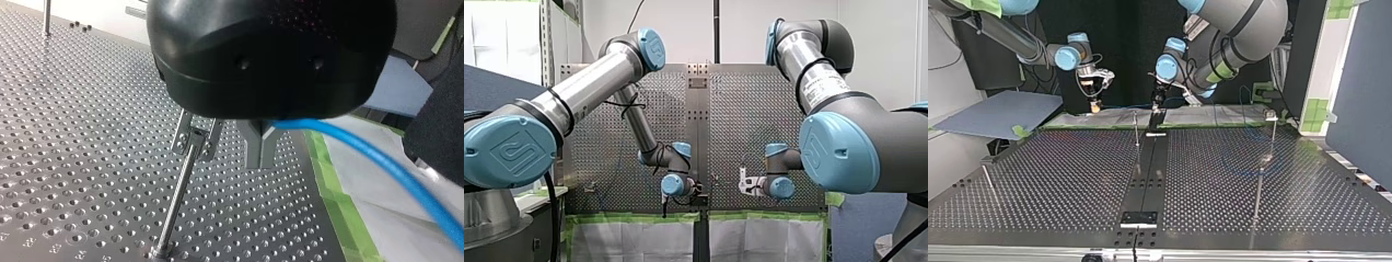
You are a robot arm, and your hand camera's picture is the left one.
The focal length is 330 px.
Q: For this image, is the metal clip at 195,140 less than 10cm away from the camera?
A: no
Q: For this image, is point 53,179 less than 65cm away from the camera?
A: yes
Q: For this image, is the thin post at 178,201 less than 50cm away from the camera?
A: yes
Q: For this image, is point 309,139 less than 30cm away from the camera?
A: no
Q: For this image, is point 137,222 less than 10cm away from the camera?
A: no
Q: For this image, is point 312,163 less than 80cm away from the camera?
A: yes
